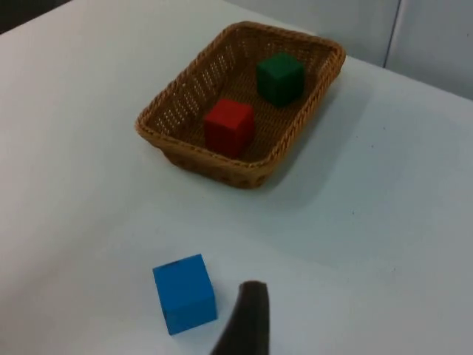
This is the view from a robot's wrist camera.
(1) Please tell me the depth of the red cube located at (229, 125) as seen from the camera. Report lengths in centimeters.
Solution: Its depth is about 55.9 cm.
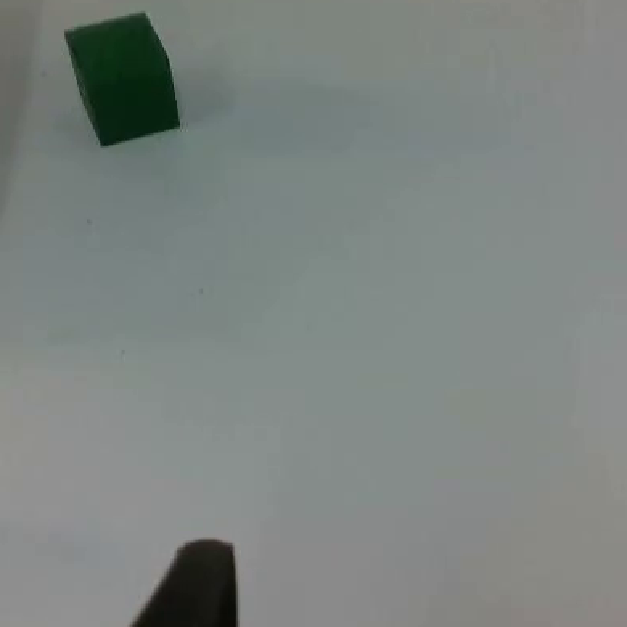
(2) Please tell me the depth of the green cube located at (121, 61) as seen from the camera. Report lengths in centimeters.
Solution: Its depth is about 54.6 cm.
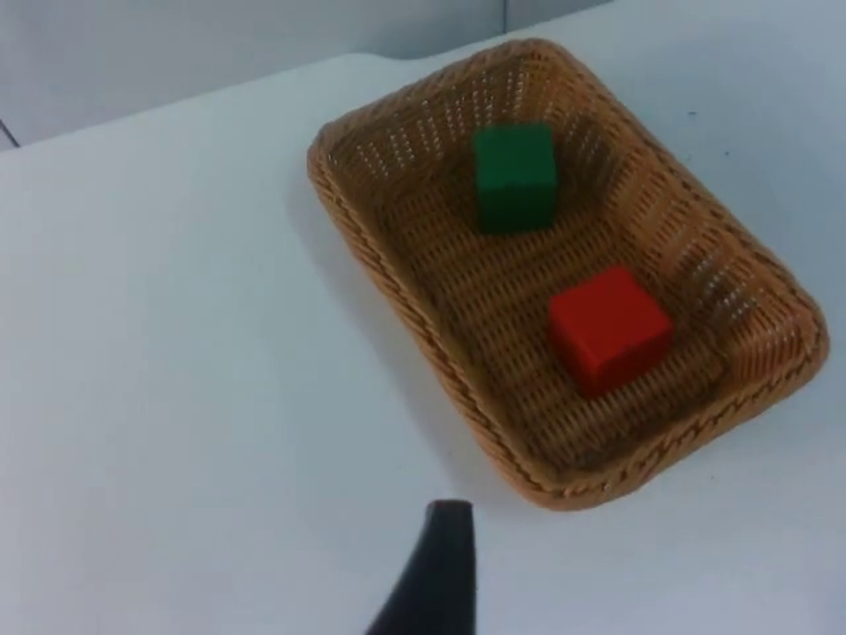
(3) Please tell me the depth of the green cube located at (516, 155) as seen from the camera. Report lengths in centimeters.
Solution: Its depth is about 50.5 cm.
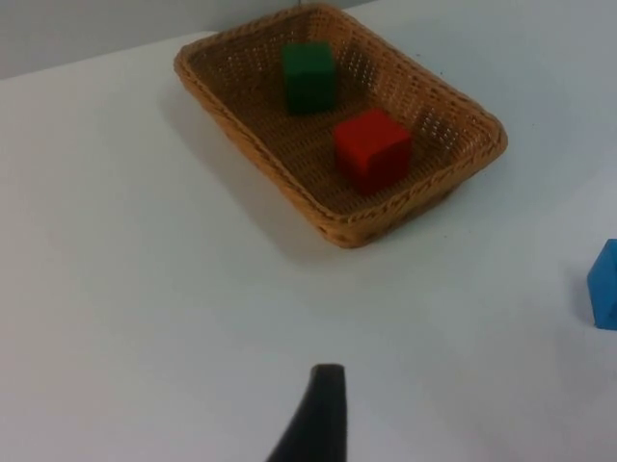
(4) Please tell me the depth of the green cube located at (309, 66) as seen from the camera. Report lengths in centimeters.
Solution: Its depth is about 57.3 cm.
